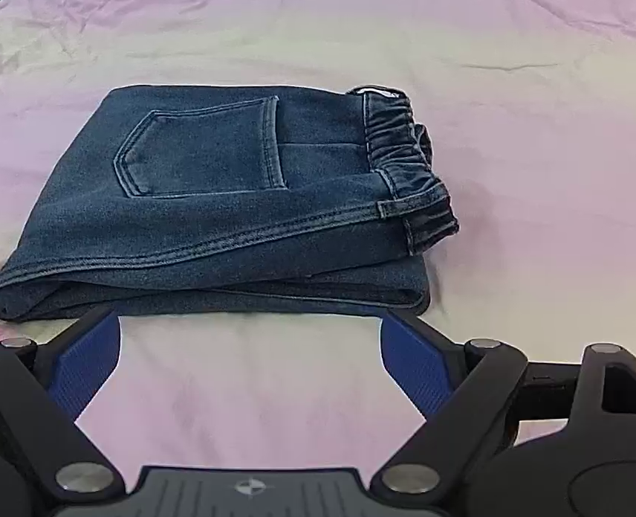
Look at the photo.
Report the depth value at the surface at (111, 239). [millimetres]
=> 358
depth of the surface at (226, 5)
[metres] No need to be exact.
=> 0.77
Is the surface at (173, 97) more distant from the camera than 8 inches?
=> Yes
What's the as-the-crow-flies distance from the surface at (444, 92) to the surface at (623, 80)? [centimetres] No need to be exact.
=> 27
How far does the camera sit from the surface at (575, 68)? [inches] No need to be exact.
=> 26
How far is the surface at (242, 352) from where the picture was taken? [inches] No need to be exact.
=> 13
